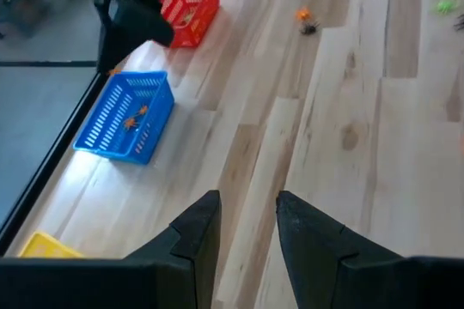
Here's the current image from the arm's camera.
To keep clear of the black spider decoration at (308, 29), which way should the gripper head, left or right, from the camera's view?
left
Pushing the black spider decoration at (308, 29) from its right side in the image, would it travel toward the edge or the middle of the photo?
the middle
